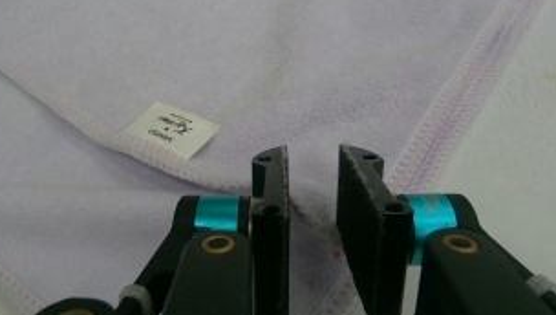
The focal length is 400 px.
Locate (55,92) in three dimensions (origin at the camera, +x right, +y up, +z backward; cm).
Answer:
(-9.0, 2.6, -16.0)

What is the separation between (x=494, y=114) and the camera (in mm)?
141

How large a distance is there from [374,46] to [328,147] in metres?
0.058

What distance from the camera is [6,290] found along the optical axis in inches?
4.43

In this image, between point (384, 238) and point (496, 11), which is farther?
point (496, 11)

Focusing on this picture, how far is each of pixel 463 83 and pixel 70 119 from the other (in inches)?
5.88

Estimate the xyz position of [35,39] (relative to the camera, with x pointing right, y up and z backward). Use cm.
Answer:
(-11.2, 5.4, -18.1)

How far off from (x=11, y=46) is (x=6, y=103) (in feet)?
0.125

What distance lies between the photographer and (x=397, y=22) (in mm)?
172

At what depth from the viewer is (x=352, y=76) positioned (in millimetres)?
156

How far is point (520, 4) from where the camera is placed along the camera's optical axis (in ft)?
0.573

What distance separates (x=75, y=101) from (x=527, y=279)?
157mm

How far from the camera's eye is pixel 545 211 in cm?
11.9

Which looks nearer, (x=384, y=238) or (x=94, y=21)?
(x=384, y=238)

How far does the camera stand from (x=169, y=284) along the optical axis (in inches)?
2.65

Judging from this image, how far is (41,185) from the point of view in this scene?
13.2 centimetres

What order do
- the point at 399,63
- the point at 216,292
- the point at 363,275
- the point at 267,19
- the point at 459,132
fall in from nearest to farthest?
the point at 216,292, the point at 363,275, the point at 459,132, the point at 399,63, the point at 267,19

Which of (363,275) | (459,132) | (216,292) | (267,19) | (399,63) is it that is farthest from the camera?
(267,19)

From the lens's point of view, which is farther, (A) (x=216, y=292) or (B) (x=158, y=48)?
(B) (x=158, y=48)

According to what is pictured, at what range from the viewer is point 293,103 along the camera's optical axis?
0.149 meters

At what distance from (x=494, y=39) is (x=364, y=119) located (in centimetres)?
7.0

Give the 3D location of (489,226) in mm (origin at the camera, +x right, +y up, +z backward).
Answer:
(62, -20, -117)
